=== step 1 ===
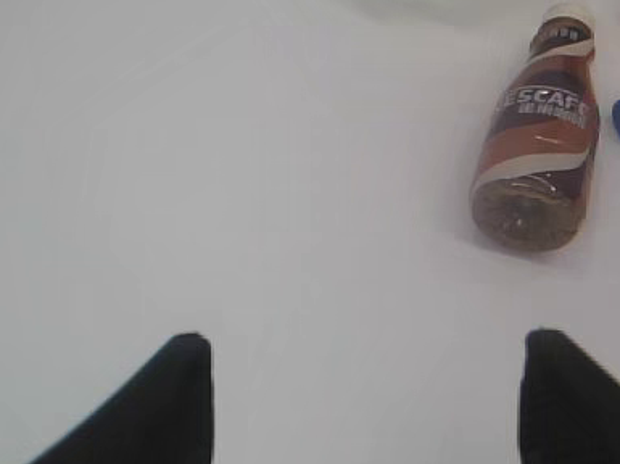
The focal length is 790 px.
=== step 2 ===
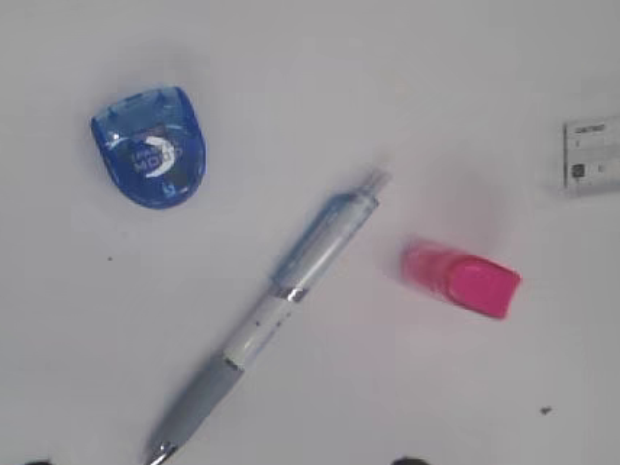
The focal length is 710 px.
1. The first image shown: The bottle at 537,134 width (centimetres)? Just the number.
5.4
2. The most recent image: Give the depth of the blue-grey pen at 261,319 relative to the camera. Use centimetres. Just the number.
27.7
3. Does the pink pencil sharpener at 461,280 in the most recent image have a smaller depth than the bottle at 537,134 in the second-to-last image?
yes
